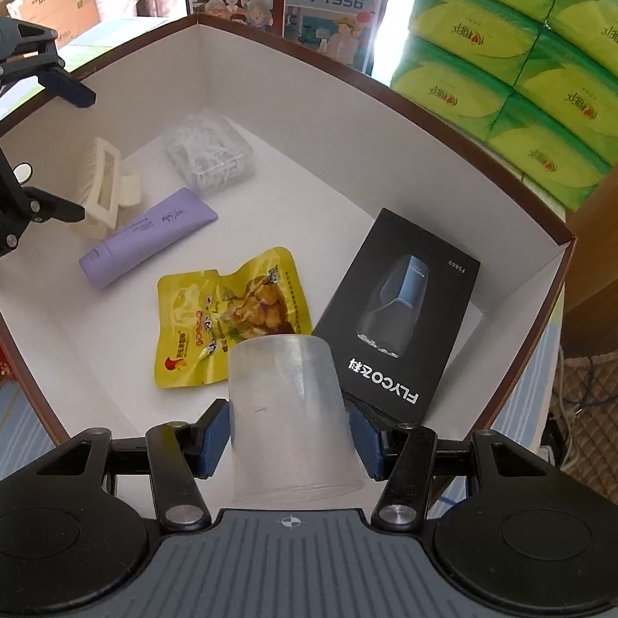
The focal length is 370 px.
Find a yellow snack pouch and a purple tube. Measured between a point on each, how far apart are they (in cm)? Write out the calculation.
Yellow snack pouch: at (209, 311), depth: about 23.8 cm
Purple tube: at (182, 212), depth: about 27.3 cm
Gap in the image plane: about 8.7 cm
Depth gap = 27.3 - 23.8 = 3.5 cm
Total distance = sqrt(gap in the image plane^2 + depth gap^2) = sqrt(8.7^2 + 3.5^2) = 9.4 cm
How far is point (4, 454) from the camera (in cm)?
20.6
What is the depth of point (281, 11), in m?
0.291
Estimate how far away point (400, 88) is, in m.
0.350
